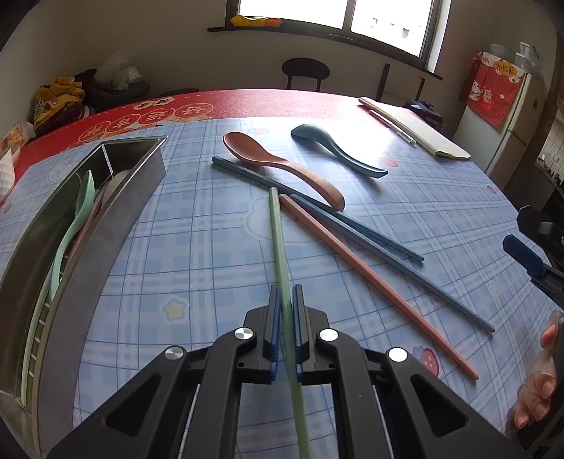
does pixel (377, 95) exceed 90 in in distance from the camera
No
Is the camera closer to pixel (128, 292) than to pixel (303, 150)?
Yes
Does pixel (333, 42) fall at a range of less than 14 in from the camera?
No
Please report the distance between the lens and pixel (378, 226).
The camera is separated from pixel (378, 226) by 7.4 in.
